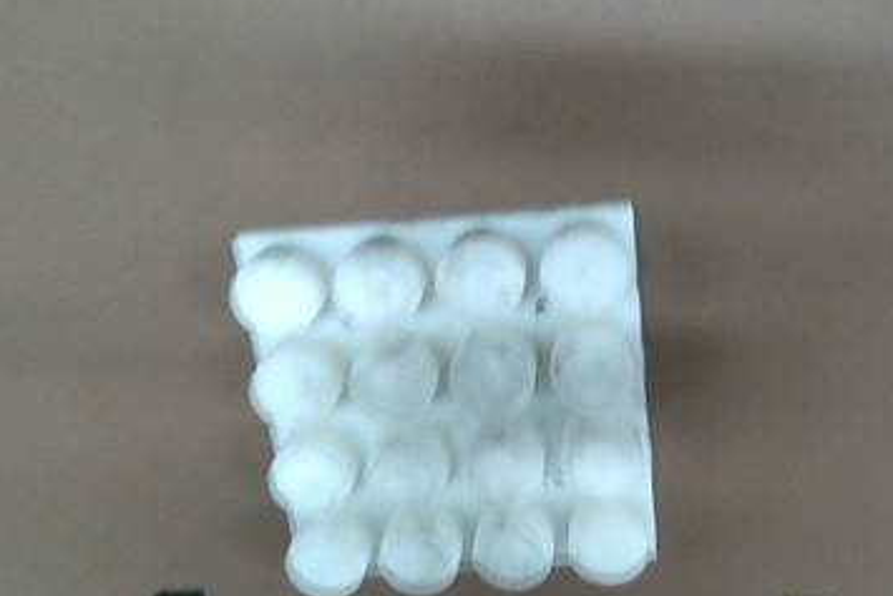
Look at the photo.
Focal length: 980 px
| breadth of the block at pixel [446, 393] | 12.3 centimeters |
